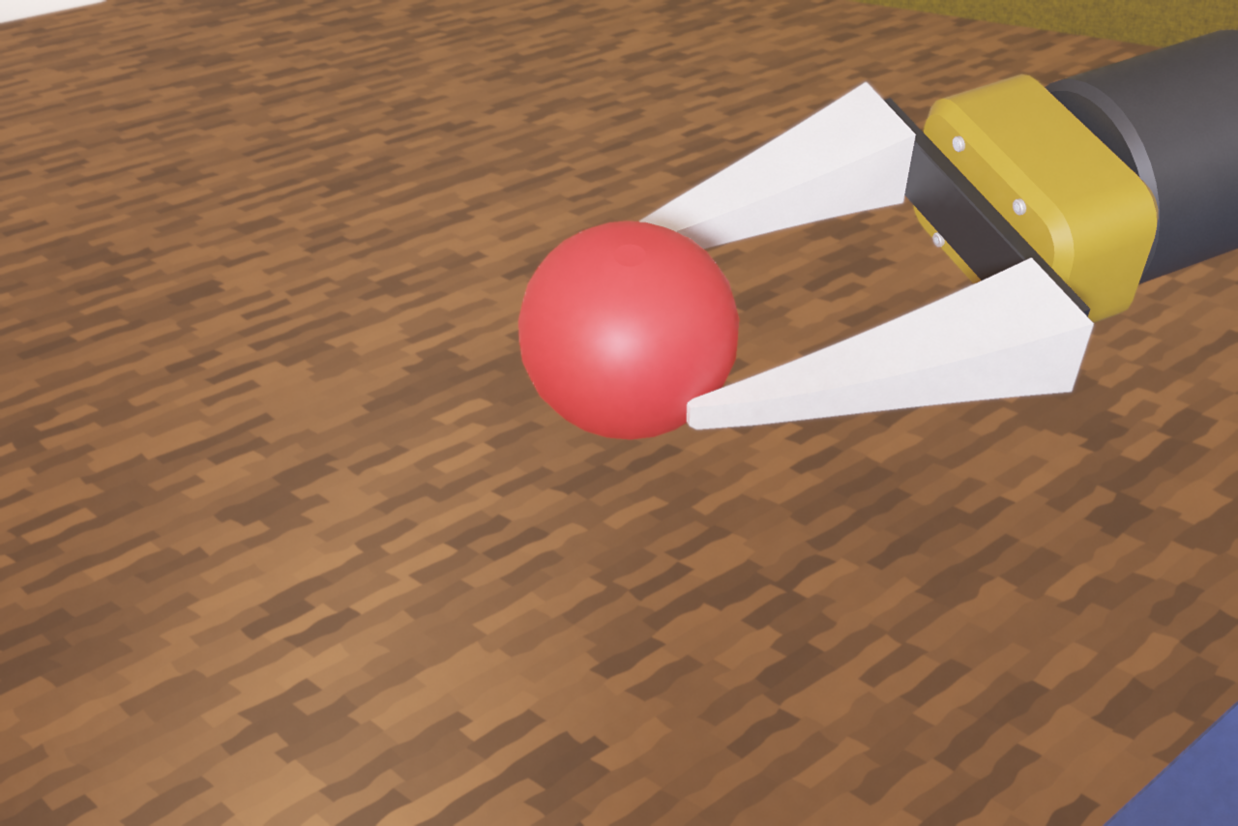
How far away from the viewer does point (1190, 277) sit (meters)?
Answer:
2.44 m
What's the distance from my viewpoint to point (661, 327) (meters)?
Answer:
0.45 m
Give me the range from the camera to point (636, 581). Use meters.
Answer:
1.76 m
I need to know which is nearer the camera, point (403, 123) or point (358, 617).
Answer:
Point (358, 617)
Of point (910, 362) and point (906, 558), which is a longer way from the camera?
Answer:
Point (906, 558)
